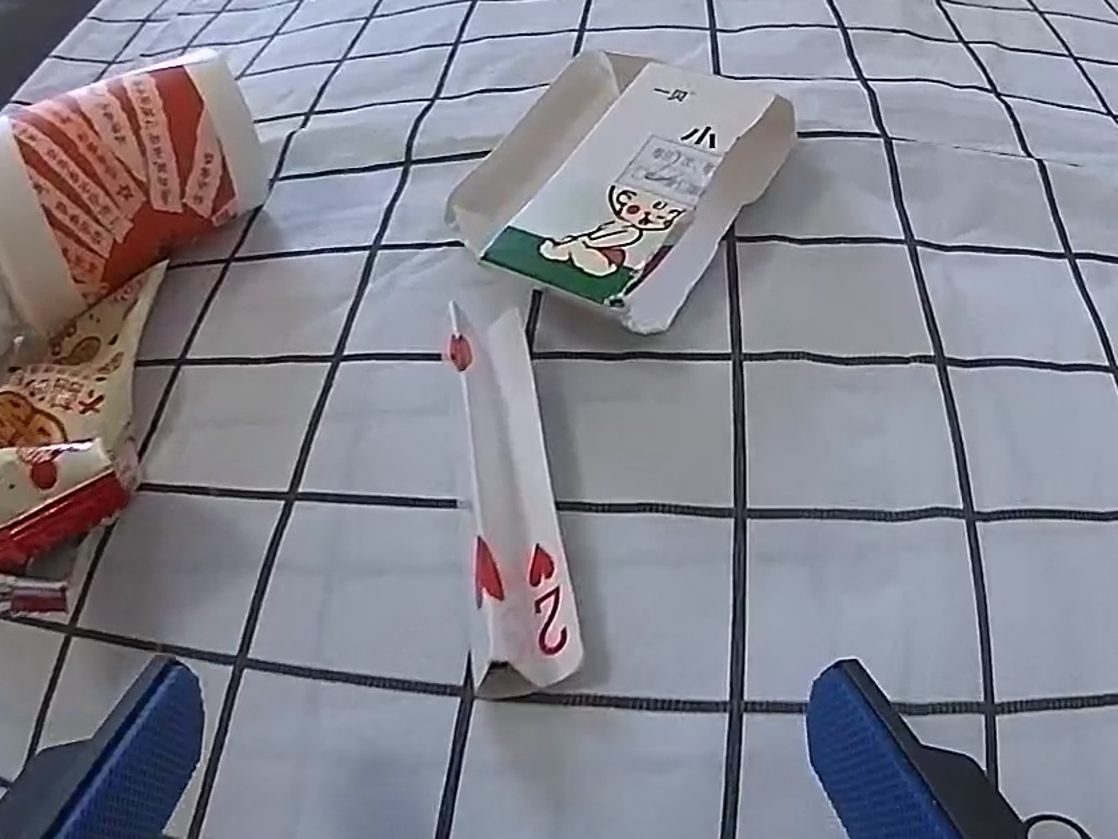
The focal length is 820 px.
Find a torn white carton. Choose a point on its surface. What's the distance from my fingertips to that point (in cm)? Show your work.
Where the fingertips would meet: pixel (515, 670), depth ≈ 12.9 cm
Torn white carton: pixel (524, 631), depth ≈ 13.6 cm
Ahead = object depth - fingertip depth = 13.6 - 12.9 = 0.7 cm
Right of the fingertips ≈ 0.2 cm
Down from the fingertips ≈ -0.5 cm
Distance = √(ahead² + right² + down²) = √(0.7² + 0.2² + (-0.5)²) = 0.9 cm
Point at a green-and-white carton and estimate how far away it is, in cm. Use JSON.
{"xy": [614, 191], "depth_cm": 17.7}
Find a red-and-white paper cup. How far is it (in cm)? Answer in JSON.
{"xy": [88, 186], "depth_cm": 18.6}
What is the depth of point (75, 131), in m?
0.18
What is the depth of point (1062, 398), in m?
0.15
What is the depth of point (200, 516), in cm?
17.7
